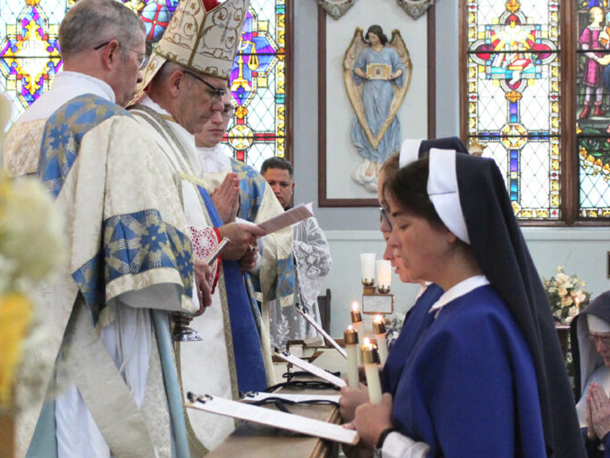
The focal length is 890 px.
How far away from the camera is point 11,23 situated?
10646 mm

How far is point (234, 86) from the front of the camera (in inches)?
409

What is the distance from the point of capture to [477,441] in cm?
168

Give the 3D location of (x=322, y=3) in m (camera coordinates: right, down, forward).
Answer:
(0.20, -2.55, 10.08)

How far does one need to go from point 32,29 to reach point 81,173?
882 centimetres

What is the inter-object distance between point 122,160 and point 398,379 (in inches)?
39.0

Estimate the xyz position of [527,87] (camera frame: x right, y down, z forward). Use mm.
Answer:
(2603, -1659, 10324)

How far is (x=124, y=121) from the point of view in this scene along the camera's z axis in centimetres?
258

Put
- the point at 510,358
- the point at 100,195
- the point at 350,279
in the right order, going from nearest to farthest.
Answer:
the point at 510,358
the point at 100,195
the point at 350,279

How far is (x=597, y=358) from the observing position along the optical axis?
3.98 m

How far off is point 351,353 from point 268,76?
8432 millimetres

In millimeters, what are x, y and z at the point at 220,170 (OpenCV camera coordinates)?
(-461, -316, 4848)

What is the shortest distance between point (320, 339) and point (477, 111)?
600 centimetres

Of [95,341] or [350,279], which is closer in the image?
[95,341]

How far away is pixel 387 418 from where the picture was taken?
6.12 feet

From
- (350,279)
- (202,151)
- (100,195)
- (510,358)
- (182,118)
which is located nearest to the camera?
(510,358)

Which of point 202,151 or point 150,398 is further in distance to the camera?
point 202,151

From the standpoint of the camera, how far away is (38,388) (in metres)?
0.74

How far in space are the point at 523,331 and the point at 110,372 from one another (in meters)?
1.22

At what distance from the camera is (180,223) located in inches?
102

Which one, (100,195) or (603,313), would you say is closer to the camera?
(100,195)

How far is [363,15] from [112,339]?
8.06 meters

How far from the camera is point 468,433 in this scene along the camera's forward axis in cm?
168
